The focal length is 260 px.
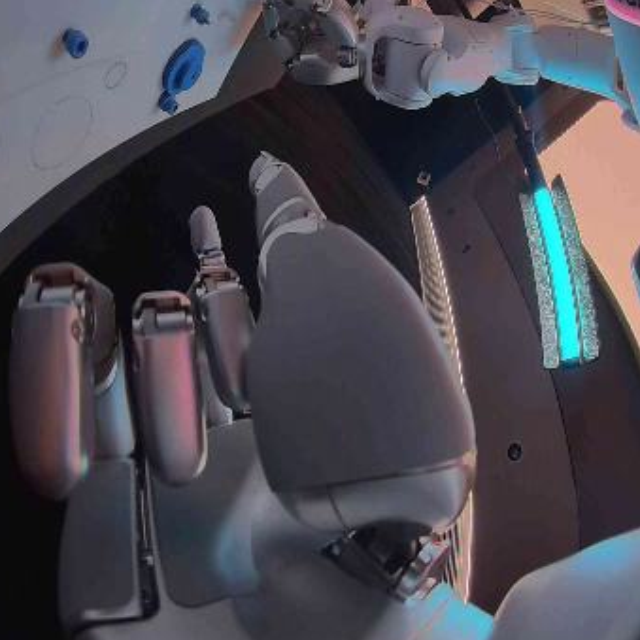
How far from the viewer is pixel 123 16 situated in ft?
0.291

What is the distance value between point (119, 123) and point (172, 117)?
0.404 feet

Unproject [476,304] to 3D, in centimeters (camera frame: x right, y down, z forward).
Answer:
(127.4, -5.5, 189.2)

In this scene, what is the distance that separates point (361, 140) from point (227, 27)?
2507 millimetres

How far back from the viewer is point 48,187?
0.432 ft

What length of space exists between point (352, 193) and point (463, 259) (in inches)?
48.40

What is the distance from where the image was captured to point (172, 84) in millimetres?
194

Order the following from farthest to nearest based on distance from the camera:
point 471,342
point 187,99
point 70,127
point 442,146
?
point 442,146 > point 471,342 > point 187,99 > point 70,127

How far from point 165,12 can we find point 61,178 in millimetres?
164

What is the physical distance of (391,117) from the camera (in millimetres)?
2360

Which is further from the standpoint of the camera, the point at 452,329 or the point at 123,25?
the point at 452,329

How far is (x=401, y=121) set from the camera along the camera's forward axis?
237.9 cm

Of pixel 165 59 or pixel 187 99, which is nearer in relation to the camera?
pixel 165 59

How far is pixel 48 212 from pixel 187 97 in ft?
0.751

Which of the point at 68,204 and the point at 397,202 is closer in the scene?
the point at 68,204

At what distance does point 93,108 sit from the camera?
0.127m

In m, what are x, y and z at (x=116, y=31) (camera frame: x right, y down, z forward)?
(-0.146, -0.169, 0.093)

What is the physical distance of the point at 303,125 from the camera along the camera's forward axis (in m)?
1.407

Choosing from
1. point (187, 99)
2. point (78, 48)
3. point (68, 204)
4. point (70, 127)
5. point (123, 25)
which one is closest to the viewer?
point (78, 48)

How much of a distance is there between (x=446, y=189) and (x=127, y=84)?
3.157 metres

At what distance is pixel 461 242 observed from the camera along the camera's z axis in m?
2.228

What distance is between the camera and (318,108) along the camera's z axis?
1.724m

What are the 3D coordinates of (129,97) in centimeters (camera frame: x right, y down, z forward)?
(-18.6, -17.4, 16.1)
